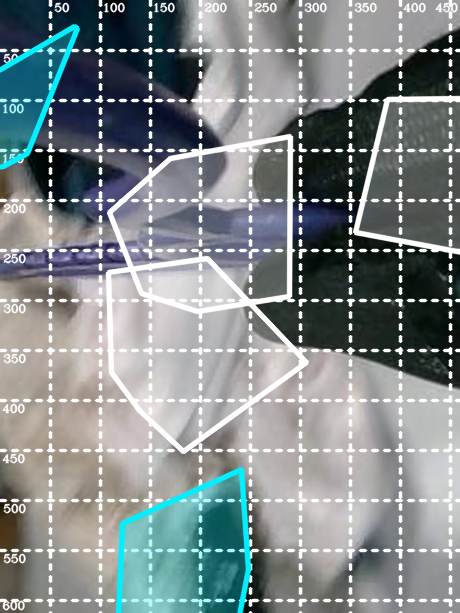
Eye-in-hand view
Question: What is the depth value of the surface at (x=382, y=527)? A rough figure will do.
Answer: 11 in

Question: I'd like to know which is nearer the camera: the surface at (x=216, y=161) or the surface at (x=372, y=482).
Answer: The surface at (x=216, y=161)

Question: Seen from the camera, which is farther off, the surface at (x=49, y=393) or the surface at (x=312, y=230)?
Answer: The surface at (x=49, y=393)

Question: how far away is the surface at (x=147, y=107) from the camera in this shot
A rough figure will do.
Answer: 2 in

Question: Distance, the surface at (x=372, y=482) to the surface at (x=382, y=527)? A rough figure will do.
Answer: 1 in

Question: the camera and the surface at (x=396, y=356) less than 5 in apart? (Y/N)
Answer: Y

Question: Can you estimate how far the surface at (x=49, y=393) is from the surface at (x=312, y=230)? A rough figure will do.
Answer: 16 in

